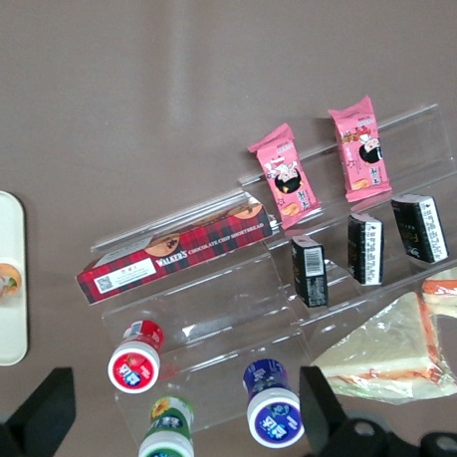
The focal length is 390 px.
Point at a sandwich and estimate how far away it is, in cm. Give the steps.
Location: (387, 361)
Edge pixels: (361, 325), (415, 399)
Span in pixels = √((415 − 361)² + (399 − 325)²) = 92 px
Real span ≈ 9.2 cm
Depth = focal length × real span ÷ span in pixels = 390 × 9.2 ÷ 92 = 39.0 cm
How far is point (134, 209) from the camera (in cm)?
55.5
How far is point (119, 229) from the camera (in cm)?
55.9
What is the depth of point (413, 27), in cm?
51.9
